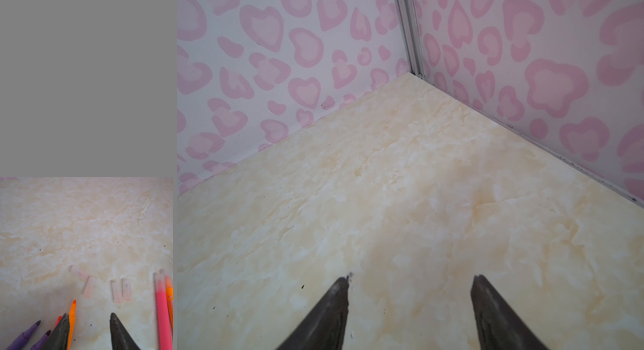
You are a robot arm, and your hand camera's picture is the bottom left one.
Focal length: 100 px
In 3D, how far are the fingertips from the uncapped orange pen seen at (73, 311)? 3.0 in
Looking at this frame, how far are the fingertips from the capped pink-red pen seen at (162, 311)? 6.3 in
